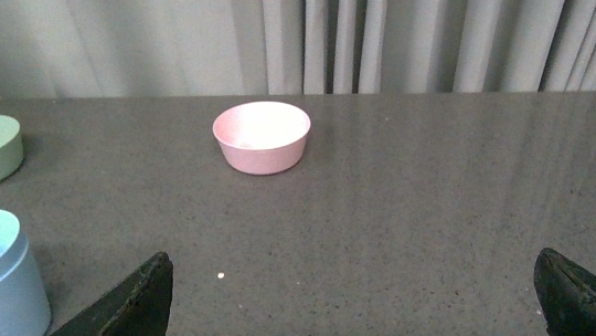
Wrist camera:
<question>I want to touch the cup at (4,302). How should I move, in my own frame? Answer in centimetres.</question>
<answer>left by 22.6 cm, then down by 16.6 cm, then forward by 13.9 cm</answer>
